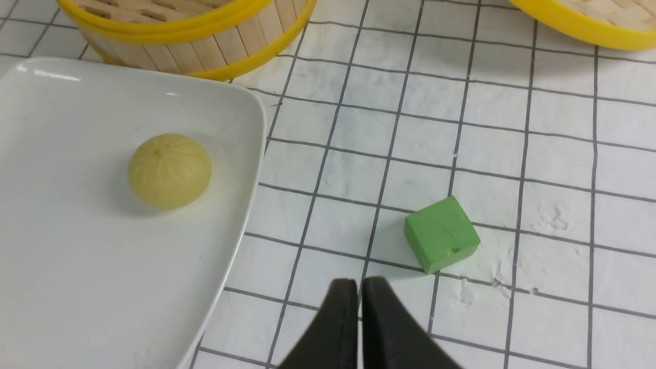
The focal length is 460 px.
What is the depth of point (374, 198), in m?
0.339
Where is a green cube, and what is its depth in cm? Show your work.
Pixel: (441, 232)
Endpoints: (427, 207), (455, 262)
Apparent size = √((455 − 427)² + (262 − 207)²) = 62 px
Real size ≈ 3.9 cm
Distance = focal length × real size / apparent size = 460 × 3.9 / 62 = 28.9 cm
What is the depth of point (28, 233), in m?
0.341
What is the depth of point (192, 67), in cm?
37.6
